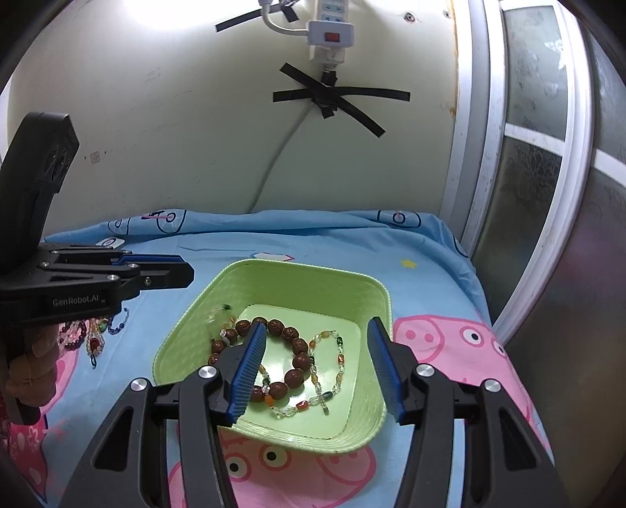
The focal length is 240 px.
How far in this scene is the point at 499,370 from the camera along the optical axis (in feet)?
0.609

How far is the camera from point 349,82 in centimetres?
31.1

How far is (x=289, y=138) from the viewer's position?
0.366 meters

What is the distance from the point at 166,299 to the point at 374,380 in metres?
0.276

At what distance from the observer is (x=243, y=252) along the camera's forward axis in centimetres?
36.6

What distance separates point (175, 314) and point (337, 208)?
330 mm

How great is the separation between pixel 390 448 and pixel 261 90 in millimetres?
489

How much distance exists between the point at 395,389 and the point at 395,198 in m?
0.424

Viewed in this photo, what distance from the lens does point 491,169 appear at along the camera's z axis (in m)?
0.321

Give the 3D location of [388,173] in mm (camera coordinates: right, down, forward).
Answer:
(138, -174, 408)

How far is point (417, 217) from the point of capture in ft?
1.339

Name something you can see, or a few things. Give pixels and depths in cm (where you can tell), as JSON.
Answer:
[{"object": "clear multicolour bead chain", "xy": [339, 352]}, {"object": "taped cable", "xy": [333, 97]}, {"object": "green basket", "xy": [297, 281], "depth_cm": 25.8}, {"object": "brown bead bracelet", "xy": [292, 334]}]

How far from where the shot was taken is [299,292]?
26.1cm

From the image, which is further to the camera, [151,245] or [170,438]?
[151,245]

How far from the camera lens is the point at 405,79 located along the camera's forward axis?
30.3 centimetres

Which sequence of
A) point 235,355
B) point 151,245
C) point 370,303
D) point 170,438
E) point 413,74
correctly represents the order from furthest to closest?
point 151,245
point 413,74
point 370,303
point 170,438
point 235,355

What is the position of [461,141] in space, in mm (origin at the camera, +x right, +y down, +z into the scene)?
(273, -234, 341)

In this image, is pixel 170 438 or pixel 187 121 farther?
pixel 187 121
